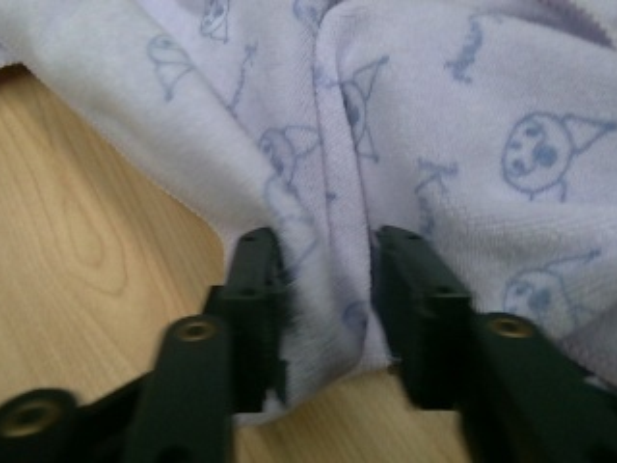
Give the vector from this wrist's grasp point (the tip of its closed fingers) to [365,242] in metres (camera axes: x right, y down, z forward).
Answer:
(0.012, -0.006, 0.008)

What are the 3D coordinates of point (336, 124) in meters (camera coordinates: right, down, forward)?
(0.008, -0.032, 0.127)

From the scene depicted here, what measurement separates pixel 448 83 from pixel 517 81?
0.059ft

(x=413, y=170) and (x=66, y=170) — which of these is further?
(x=66, y=170)

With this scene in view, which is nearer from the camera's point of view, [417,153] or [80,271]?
[417,153]

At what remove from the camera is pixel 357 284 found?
0.383ft

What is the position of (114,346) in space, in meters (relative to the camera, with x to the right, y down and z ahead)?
(-0.064, 0.038, 0.135)

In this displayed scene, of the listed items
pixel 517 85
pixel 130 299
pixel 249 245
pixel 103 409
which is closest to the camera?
pixel 103 409

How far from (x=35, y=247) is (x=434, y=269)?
137 millimetres

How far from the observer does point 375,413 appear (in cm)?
13.4

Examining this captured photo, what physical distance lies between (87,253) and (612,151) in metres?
0.161

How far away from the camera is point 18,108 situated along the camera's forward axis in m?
0.165

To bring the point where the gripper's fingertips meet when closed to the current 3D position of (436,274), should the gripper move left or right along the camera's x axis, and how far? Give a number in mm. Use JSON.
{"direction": "right", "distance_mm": 20}

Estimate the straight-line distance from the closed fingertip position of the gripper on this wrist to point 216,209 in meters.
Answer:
0.036

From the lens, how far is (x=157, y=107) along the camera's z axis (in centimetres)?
11.7

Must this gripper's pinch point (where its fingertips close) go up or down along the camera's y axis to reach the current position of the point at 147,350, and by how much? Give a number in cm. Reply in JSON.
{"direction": "down", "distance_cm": 3.0}

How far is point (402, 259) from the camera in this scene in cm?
8.9

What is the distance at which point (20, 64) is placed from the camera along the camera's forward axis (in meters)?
0.174

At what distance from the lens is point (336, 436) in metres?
0.131

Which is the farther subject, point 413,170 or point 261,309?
point 413,170

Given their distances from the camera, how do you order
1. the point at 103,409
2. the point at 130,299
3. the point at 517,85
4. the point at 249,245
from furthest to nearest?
1. the point at 130,299
2. the point at 517,85
3. the point at 249,245
4. the point at 103,409

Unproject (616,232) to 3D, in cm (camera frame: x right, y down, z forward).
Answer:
(7.0, 0.0, 9.8)

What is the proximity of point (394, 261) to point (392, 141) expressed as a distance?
44 millimetres

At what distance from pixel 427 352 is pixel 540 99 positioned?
0.080 meters

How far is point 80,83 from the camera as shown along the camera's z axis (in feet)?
0.420

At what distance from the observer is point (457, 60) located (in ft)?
0.396

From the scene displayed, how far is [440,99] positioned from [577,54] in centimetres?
3.5
